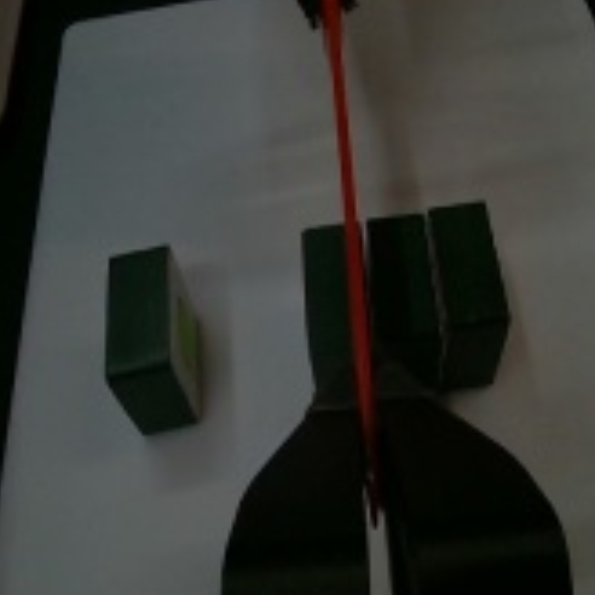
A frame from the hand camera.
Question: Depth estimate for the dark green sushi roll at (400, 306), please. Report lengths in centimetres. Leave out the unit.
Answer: 16.8

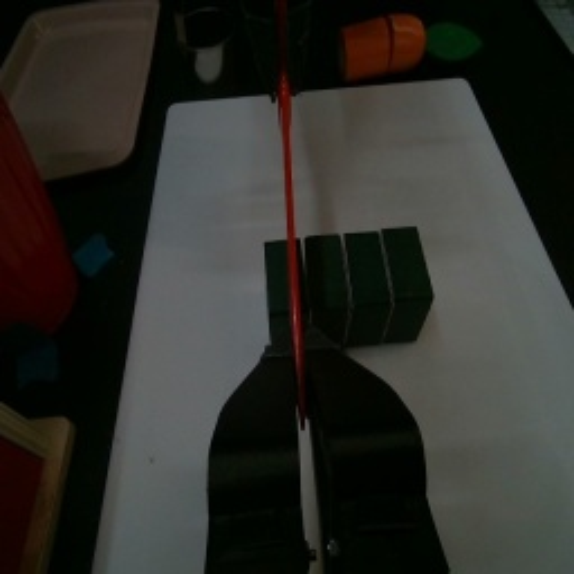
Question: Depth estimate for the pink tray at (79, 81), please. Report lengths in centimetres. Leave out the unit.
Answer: 33.5

